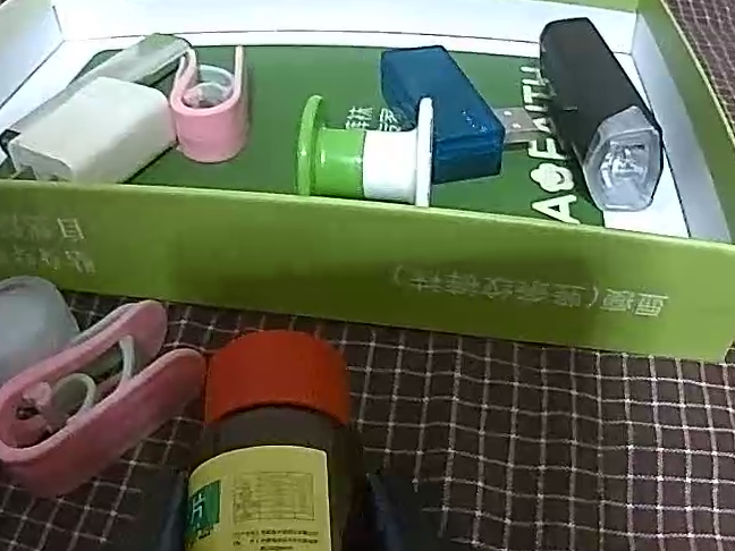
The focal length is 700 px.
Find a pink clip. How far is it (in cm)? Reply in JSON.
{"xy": [57, 443], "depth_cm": 12.9}
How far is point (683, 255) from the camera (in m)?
0.118
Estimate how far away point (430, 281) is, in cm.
14.0
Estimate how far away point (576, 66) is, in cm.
17.7
